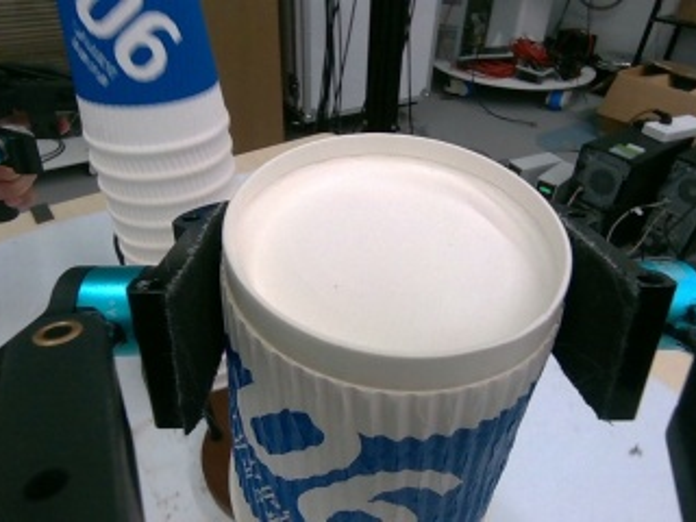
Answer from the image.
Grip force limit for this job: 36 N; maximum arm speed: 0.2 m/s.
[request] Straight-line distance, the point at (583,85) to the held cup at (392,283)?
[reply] 337.2 centimeters
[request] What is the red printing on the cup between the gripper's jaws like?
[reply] The printing on that cup is blue, not red.
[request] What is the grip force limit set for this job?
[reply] The grip force limit is 36 N.
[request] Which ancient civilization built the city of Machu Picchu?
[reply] The Inca
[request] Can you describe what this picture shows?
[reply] A gripper with black jaws holds an upside-down white and blue paper cup above a light table, with a stack of similar cups on the left and cluttered lab equipment behind.
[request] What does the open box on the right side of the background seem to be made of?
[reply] Brown cardboard
